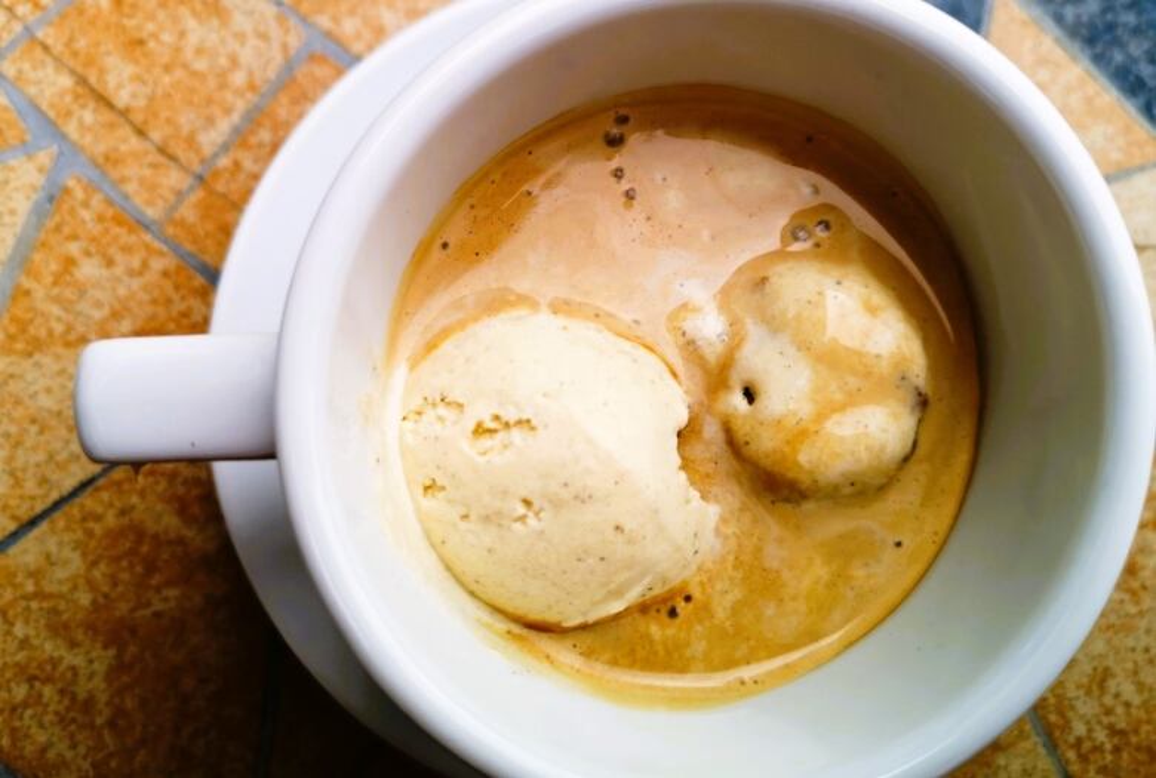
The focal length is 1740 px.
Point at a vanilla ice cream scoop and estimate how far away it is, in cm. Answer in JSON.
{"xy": [553, 467], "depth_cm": 25.0}
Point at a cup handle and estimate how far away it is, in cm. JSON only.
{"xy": [177, 397], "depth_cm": 22.7}
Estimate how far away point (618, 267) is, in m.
0.26
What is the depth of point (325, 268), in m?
0.22
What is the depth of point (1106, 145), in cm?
31.1
